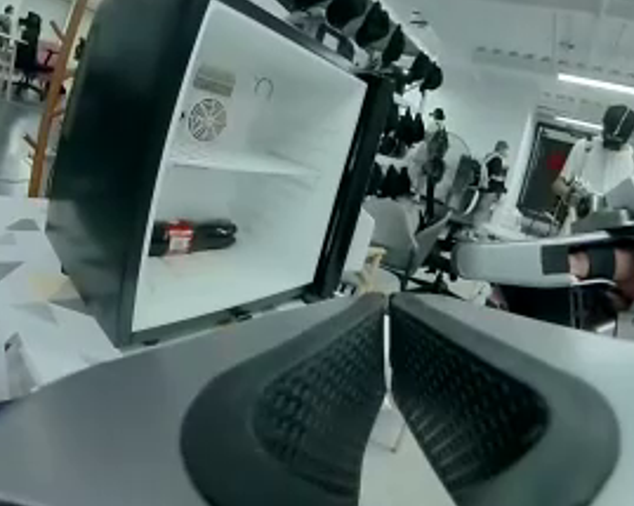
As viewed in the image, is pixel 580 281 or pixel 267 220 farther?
pixel 267 220

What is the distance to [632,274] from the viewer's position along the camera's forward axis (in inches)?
7.00

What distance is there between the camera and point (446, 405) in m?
0.095

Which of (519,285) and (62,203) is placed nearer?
(519,285)

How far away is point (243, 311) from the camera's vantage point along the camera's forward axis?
608 millimetres

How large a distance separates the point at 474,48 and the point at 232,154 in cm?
453.3

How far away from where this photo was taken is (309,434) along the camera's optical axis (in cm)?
9.1

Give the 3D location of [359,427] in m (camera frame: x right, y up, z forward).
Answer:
(0.011, -0.054, 0.112)

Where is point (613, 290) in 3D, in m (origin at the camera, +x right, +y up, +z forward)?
(0.186, -0.038, 0.190)

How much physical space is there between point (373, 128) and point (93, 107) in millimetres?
470

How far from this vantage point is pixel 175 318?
50.3cm

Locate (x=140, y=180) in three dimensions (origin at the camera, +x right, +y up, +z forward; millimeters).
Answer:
(-197, 71, 384)

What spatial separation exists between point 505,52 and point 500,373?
16.047 feet

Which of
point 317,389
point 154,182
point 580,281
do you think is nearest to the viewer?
point 317,389

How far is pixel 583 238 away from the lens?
0.619 feet

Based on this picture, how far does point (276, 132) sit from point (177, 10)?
407mm

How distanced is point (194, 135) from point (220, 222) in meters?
0.189

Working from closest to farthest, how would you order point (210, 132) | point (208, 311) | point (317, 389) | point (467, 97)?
point (317, 389)
point (208, 311)
point (210, 132)
point (467, 97)

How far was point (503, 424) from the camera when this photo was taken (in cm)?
7.4

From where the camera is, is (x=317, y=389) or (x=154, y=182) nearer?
(x=317, y=389)

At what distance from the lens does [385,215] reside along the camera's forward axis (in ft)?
6.653

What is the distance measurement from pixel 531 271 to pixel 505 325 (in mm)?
142

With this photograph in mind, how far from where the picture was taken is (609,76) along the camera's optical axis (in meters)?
3.022
